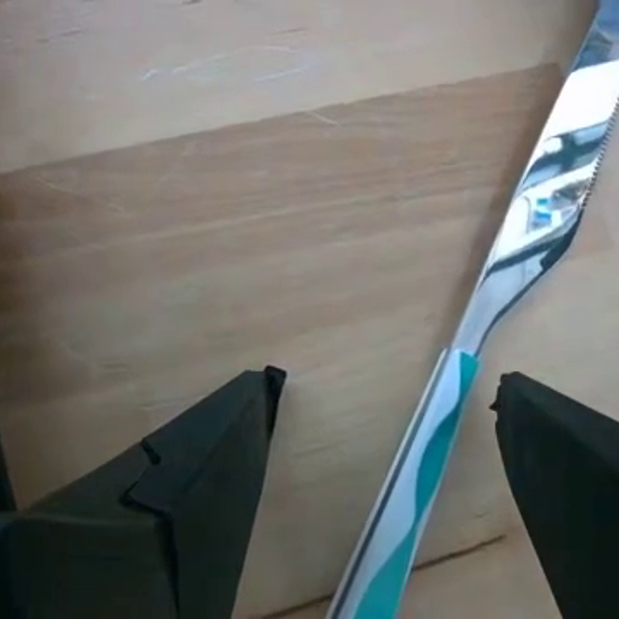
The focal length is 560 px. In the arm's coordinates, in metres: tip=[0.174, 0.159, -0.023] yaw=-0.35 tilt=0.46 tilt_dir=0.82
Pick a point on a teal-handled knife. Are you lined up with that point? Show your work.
Teal-handled knife: at (484, 327)
Going straight down, the gripper lands at: (396, 401)
Error right in the picture ≈ 0.014 m
Error up in the picture ≈ 0.015 m
Picture right, in the arm's axes = (cos(yaw), sin(yaw)) = (cos(-0.35), sin(-0.35)) = (0.939, -0.343)
Picture up, in the arm's axes = (-sin(yaw), cos(yaw)) = (0.343, 0.939)
Move = error right × picture right + error up × picture up = 0.014 × (0.939, -0.343) + 0.015 × (0.343, 0.939) = (0.018, 0.009) m
Goal = tip + move = (0.174, 0.159) + (0.018, 0.009) = (0.192, 0.168) m
Distance to move = √(0.018² + 0.009²) = 0.02012 m
Lined up (within 0.02 m)? 0.02012 ≥ 0.02, so no
